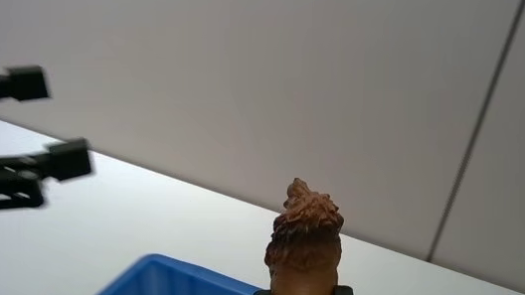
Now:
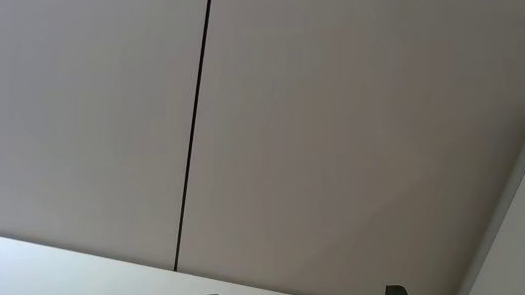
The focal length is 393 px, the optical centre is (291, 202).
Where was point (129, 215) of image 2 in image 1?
[387, 195]
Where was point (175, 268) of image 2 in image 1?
[429, 259]
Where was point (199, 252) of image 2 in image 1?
[463, 246]
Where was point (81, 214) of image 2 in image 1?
[333, 189]
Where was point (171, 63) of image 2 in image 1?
[478, 11]
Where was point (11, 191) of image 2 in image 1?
[268, 161]
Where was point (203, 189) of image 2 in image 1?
[486, 171]
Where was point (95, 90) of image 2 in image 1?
[374, 52]
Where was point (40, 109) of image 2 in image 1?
[309, 75]
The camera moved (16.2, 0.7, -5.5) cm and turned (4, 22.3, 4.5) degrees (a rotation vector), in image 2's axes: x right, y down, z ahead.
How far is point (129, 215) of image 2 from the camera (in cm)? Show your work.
Same point in image 1: (387, 195)
Lens distortion: small
Without the rotation = (387, 195) rotated by (-4, -22.3, -4.5) degrees = (232, 221)
Shift in x = 232 − 129 = 103 px
Pixels from centre = 232 − 291 = -59 px
Depth = (focal length × move right − pixels from centre × move ahead) / shift = (393 × 16.2 − (-59) × (-5.5)) / 103 = (6366.6 − 324.5) / 103 = 6042.1 / 103 = 58.7 cm
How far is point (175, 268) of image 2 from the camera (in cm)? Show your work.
Same point in image 1: (429, 259)
Lens distortion: small
Without the rotation = (429, 259) rotated by (-4, -22.3, -4.5) degrees = (276, 279)
Shift in x = 276 − 175 = 101 px
Pixels from centre = 276 − 291 = -15 px
Depth = (focal length × move right − pixels from centre × move ahead) / shift = (393 × 16.2 − (-15) × (-5.5)) / 101 = (6366.6 − 82.5) / 101 = 6284.1 / 101 = 62.2 cm
